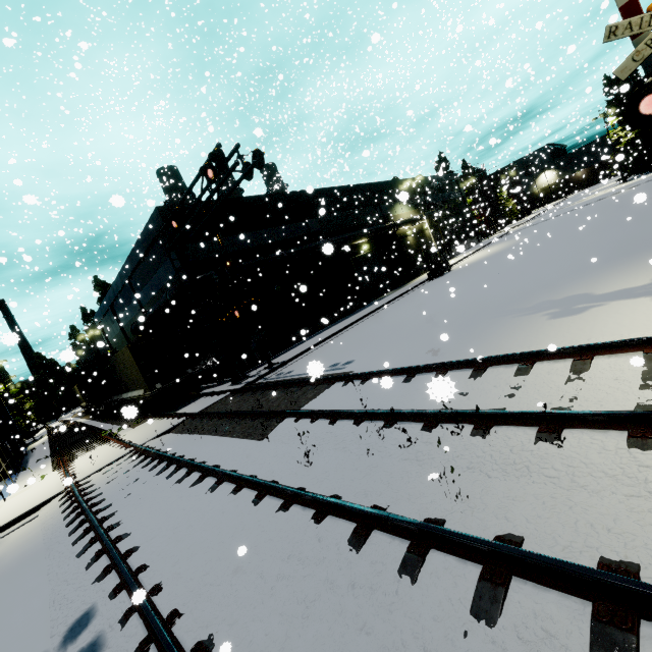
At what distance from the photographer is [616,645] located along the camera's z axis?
200 cm

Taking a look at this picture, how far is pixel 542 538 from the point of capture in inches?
112

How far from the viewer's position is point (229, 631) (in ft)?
10.8

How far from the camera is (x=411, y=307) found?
19578mm

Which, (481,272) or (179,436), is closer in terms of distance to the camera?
(179,436)

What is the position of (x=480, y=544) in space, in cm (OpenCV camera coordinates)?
(134, 189, 282)

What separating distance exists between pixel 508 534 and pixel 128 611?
4618 millimetres

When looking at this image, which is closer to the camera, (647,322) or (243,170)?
(647,322)

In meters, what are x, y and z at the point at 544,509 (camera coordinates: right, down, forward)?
(2.10, 1.77, 3.14)

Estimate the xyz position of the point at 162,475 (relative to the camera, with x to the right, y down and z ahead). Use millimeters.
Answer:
(-4365, 3984, 8703)

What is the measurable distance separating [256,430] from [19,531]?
7761mm

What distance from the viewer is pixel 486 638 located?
2346 millimetres

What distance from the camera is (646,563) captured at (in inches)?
92.6

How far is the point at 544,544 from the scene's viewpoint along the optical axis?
279 cm

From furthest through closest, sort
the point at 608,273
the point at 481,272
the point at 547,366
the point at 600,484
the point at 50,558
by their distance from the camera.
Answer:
the point at 481,272
the point at 608,273
the point at 50,558
the point at 547,366
the point at 600,484

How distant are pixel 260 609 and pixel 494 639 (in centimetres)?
228

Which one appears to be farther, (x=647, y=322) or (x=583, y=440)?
(x=647, y=322)

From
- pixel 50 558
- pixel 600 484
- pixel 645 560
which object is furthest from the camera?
pixel 50 558

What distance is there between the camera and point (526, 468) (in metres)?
3.80

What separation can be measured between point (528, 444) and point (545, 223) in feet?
138

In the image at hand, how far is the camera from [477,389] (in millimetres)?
6039

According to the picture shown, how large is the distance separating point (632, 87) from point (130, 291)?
69.2 m

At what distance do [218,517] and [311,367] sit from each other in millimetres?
4008
